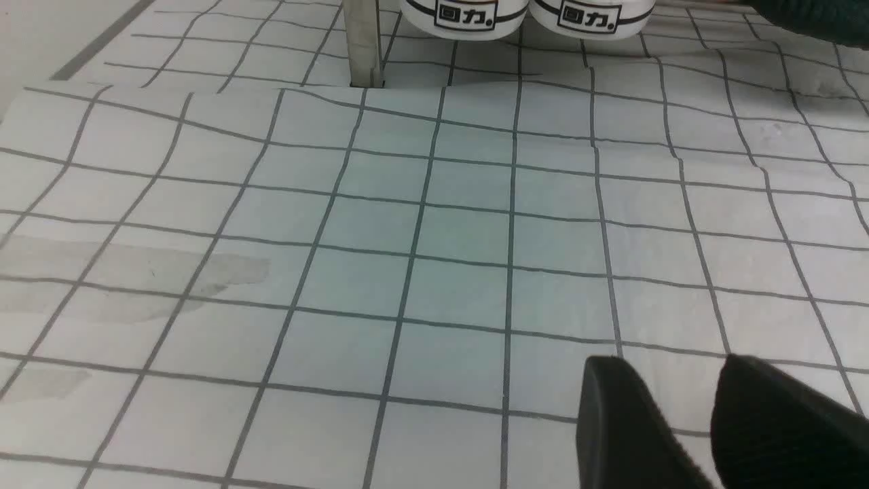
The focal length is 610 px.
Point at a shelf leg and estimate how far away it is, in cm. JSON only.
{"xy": [362, 41], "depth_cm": 37.2}
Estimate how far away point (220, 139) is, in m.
0.352
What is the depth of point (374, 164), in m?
0.347
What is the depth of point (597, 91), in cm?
40.7
